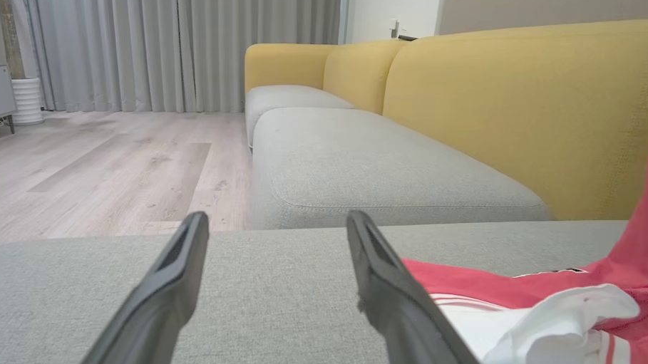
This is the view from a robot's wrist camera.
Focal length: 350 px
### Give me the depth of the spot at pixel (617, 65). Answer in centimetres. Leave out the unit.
68.4

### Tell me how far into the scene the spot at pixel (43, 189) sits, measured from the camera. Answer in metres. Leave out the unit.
1.353

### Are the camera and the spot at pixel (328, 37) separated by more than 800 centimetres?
No.

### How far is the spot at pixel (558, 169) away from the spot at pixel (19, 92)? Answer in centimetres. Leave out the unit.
330.5

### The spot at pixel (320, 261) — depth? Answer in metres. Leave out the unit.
0.349

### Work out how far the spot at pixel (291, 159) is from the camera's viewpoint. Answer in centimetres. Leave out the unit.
78.5

